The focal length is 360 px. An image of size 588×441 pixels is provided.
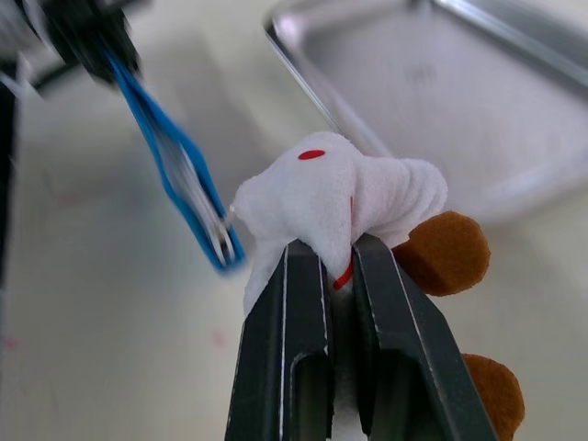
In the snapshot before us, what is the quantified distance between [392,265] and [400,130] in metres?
0.19

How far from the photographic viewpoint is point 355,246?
80mm

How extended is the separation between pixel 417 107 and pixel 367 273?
217 millimetres

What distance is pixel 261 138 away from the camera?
10.39 inches

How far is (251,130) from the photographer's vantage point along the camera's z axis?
271 mm

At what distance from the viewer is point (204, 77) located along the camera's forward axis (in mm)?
324

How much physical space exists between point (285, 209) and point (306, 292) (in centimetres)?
2.7

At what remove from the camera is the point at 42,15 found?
227 millimetres

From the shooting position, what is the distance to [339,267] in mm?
75

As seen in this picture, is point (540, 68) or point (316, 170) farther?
point (540, 68)

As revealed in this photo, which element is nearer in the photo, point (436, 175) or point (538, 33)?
point (436, 175)

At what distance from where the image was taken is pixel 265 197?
97mm

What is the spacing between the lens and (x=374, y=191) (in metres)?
0.09

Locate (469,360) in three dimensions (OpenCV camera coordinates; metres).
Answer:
(0.039, 0.032, 0.079)

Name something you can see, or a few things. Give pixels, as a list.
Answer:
- tray (440, 102)

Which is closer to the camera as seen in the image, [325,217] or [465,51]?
[325,217]

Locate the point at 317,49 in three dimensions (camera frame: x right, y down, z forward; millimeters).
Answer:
(23, -149, 319)
